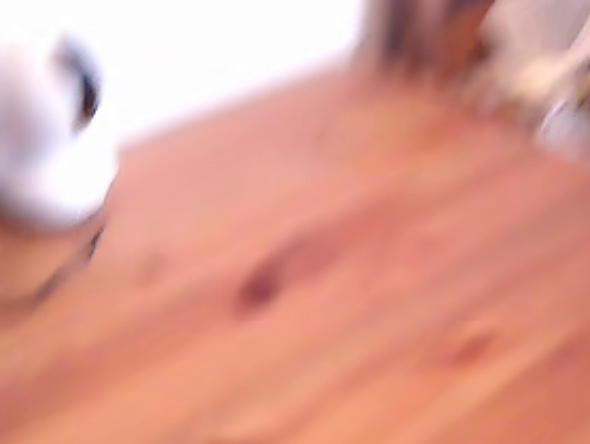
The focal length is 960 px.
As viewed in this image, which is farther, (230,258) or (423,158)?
(423,158)

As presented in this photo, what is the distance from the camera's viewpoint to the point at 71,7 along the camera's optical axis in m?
0.684

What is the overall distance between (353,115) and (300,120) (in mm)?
44

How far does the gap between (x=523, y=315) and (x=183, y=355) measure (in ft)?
0.672

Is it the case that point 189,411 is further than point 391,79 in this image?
No

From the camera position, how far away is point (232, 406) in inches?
19.95

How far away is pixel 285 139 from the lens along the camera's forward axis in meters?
0.764

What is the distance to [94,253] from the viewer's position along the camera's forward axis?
62.5 centimetres

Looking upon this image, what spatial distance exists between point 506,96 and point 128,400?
1.666ft

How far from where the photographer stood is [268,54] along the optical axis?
32.59 inches

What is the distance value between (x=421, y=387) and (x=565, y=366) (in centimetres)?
8.6

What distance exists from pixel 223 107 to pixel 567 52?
326mm

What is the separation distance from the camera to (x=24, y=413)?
1.639 feet

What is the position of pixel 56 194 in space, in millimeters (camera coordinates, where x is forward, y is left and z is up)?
(632, 156, 18)

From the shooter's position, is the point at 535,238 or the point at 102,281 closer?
the point at 102,281

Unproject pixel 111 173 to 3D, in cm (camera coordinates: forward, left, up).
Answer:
(66.8, 12.7, 3.3)

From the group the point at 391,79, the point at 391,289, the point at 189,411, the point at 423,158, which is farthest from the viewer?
the point at 391,79

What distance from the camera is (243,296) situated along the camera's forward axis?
589mm

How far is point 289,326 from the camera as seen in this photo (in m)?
0.565

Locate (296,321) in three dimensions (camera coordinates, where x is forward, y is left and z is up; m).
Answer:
(0.569, -0.001, -0.060)

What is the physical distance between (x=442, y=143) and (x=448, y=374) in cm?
27.5

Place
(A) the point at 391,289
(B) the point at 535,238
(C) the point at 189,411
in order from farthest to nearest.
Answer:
1. (B) the point at 535,238
2. (A) the point at 391,289
3. (C) the point at 189,411

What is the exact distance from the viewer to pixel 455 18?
926 millimetres
